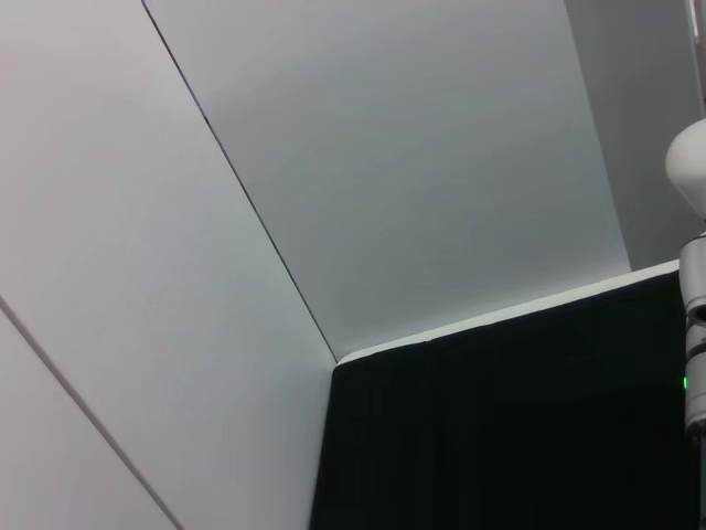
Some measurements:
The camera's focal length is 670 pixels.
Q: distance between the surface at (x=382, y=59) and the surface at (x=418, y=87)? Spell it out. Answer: five centimetres
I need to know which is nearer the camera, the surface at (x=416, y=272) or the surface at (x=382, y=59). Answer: the surface at (x=382, y=59)
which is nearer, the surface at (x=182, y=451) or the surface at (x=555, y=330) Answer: the surface at (x=182, y=451)
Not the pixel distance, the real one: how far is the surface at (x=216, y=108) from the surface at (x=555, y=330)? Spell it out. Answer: forty-six centimetres
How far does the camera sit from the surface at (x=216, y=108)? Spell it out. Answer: seventy-four centimetres
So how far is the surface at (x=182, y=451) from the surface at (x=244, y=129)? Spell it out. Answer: thirty-seven centimetres
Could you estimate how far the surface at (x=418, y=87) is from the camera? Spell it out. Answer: seventy-three centimetres
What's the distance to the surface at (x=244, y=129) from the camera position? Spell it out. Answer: seventy-six centimetres
